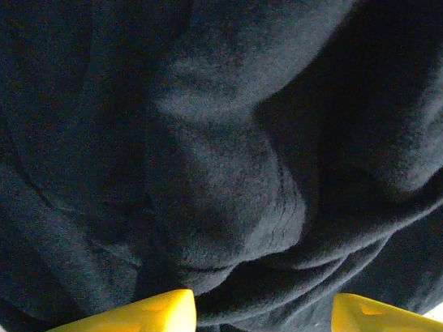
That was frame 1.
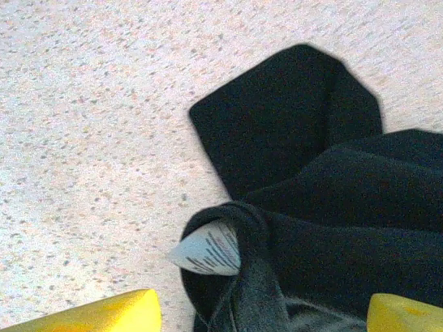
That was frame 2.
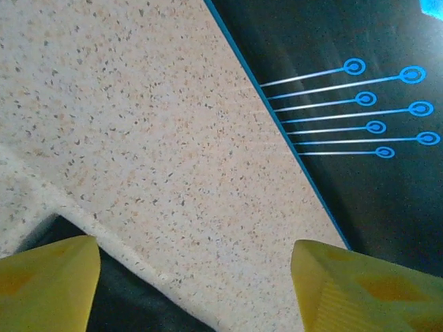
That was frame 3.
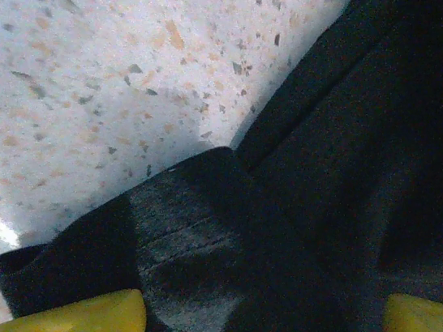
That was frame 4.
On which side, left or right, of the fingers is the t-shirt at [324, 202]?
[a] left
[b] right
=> b
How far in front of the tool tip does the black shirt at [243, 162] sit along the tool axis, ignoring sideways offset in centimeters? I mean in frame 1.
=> 1.7cm
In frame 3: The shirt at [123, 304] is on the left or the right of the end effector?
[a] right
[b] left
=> b
